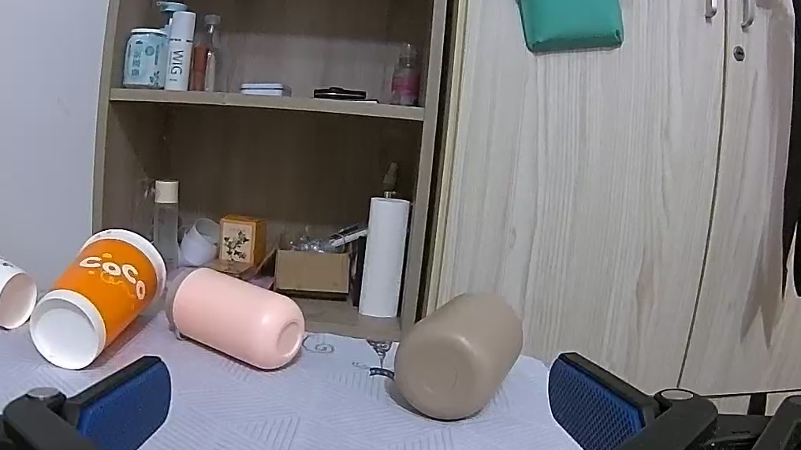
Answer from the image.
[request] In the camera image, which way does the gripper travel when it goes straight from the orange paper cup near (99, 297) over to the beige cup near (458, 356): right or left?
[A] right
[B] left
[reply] A
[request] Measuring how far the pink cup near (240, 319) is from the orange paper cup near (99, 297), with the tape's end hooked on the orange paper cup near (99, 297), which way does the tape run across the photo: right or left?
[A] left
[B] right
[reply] B
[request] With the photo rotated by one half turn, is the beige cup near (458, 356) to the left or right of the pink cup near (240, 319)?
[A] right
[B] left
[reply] B
